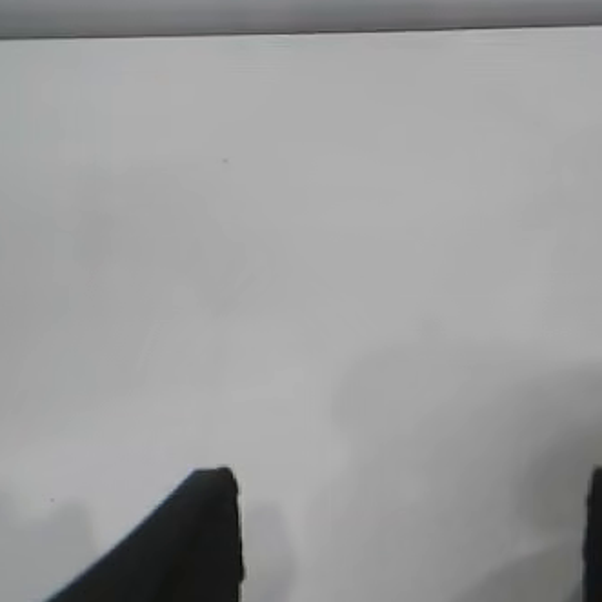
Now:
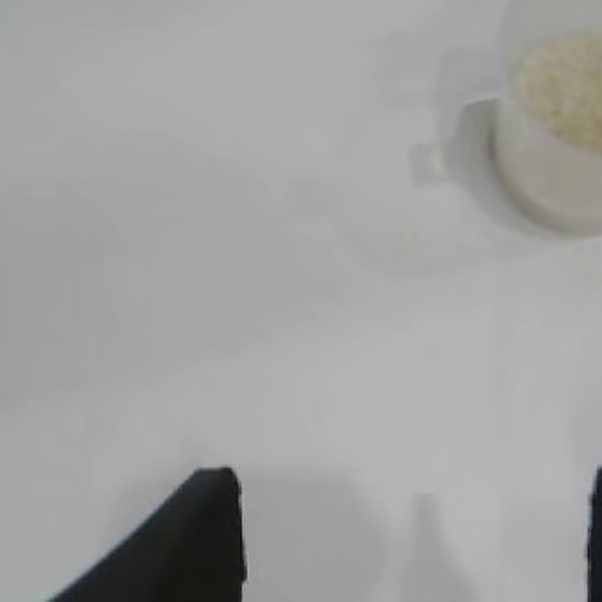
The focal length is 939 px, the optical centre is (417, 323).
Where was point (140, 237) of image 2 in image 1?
out of view
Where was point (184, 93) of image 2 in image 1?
out of view
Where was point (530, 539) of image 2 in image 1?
out of view
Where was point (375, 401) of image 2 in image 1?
out of view
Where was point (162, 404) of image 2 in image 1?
out of view
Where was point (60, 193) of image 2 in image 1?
out of view
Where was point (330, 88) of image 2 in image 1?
out of view
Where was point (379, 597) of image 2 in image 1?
out of view
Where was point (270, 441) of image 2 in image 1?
out of view
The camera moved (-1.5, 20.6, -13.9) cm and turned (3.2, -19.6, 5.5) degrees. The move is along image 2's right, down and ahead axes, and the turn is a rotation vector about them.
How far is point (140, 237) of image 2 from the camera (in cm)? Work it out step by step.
Same point in image 1: out of view, so can't triangulate
Depth ≈ 31.7 cm
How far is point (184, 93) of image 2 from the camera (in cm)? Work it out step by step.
Same point in image 1: out of view, so can't triangulate
Depth ≈ 34.2 cm
